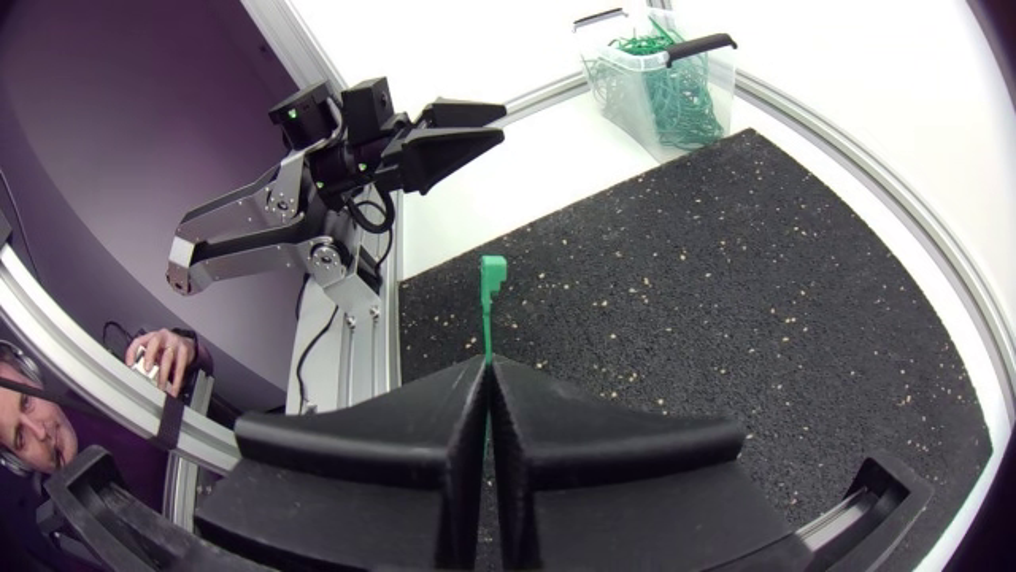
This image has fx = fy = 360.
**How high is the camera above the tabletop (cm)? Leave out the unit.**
30.6

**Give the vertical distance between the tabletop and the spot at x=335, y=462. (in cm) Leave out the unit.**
27.5

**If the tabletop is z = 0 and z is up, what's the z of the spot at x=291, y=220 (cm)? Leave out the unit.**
19.1

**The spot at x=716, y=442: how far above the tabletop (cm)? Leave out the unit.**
25.5

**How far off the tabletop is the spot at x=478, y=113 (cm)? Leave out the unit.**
18.0

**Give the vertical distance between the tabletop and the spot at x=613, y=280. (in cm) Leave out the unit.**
0.0

